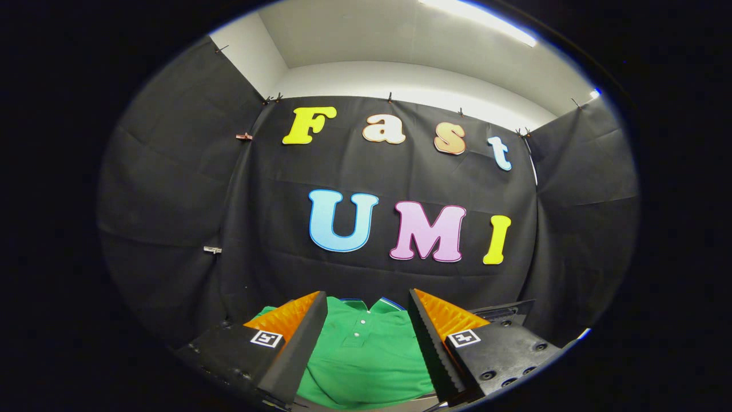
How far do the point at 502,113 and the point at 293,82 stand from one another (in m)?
1.850

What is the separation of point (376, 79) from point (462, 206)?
4.152ft

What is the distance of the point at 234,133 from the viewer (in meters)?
0.830

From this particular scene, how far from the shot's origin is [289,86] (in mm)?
1093

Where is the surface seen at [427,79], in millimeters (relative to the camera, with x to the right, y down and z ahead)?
(470, -1238, 1105)

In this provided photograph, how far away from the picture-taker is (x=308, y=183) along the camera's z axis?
37.34 inches

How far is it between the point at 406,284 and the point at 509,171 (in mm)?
1072

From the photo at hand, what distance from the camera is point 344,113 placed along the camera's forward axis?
40.59 inches

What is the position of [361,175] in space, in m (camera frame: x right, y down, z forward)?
(-0.051, -0.202, 0.956)

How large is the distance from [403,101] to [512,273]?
4.980ft

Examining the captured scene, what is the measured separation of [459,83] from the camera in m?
1.105

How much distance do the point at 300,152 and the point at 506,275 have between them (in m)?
1.551

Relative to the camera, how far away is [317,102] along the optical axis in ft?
3.446

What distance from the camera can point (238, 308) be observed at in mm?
769

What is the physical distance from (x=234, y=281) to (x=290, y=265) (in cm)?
44.0

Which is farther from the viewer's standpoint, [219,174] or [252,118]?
[252,118]

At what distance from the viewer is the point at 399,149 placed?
98.4 centimetres

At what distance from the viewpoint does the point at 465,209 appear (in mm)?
931

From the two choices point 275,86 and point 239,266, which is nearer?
point 239,266

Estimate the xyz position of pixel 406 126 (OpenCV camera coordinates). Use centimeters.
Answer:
(21.8, -57.7, 101.1)
